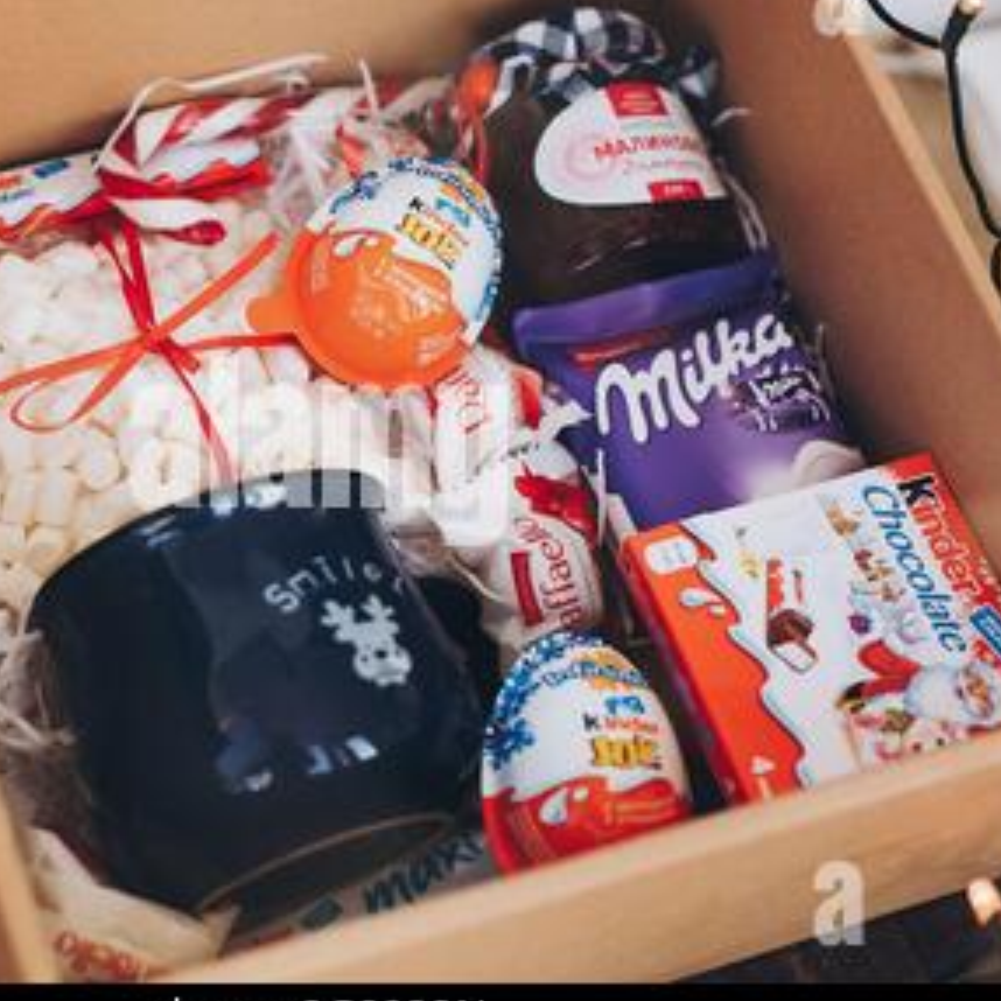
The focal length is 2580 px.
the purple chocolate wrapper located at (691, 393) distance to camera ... 23.8 inches
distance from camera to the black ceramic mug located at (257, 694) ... 20.6 inches
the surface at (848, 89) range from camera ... 23.3 inches
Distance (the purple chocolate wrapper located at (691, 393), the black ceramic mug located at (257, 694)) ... 5.6 inches
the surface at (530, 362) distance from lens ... 24.2 inches
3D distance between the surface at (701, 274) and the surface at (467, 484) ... 3.0 inches
